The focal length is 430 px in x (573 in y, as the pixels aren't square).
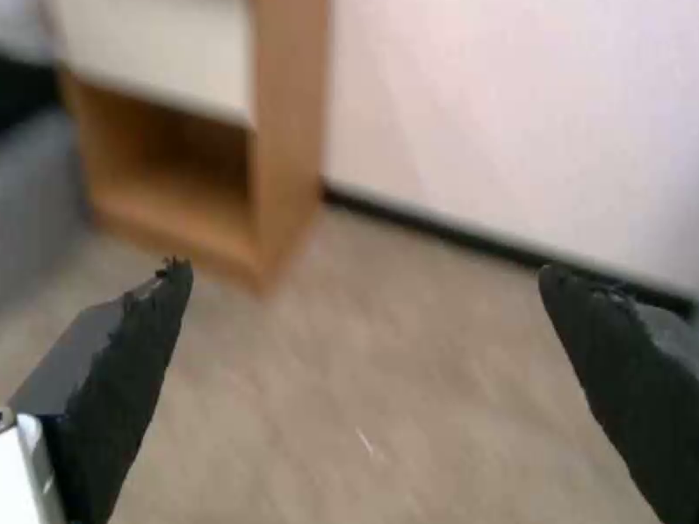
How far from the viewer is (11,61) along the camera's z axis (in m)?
0.716

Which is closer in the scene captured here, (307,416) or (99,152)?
(307,416)

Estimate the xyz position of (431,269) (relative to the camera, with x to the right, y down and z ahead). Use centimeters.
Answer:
(18.0, 1.2, 95.2)

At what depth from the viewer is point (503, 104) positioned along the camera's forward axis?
86.1 cm

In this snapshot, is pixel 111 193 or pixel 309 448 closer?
pixel 309 448

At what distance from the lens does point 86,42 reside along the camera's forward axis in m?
0.697

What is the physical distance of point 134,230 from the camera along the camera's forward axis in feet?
2.813

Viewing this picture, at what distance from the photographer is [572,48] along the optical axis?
79.3 centimetres

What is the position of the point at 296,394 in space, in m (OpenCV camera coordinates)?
(-0.087, 0.162, 0.688)

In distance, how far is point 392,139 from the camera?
956 mm

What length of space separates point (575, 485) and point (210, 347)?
23.70 inches

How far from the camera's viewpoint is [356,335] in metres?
0.792

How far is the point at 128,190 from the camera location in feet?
2.939

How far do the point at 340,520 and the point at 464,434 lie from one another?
0.754 ft

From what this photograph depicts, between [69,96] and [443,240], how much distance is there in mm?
798

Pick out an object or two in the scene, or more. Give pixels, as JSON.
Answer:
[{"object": "wooden nightstand", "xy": [201, 118]}]

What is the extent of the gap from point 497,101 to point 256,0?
49.6cm

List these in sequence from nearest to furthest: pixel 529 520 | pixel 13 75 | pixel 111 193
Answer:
pixel 529 520
pixel 13 75
pixel 111 193
